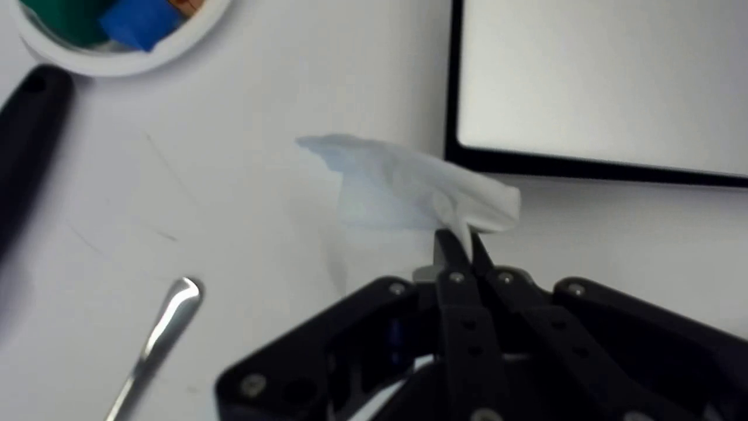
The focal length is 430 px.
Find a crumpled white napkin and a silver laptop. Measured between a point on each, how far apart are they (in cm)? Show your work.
Crumpled white napkin: at (403, 181), depth ≈ 17.3 cm
Silver laptop: at (608, 76), depth ≈ 18.9 cm
Gap across the image ≈ 10.3 cm
Depth gap = 18.9 − 17.3 = 1.6 cm
Straight-line distance = √(gap across the image² + depth gap²) = √(10.3² + 1.6²) = 10.4 cm
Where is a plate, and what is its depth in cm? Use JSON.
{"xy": [117, 62], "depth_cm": 24.8}
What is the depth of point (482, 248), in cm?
15.1
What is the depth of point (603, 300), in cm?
11.5
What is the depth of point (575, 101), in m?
0.187
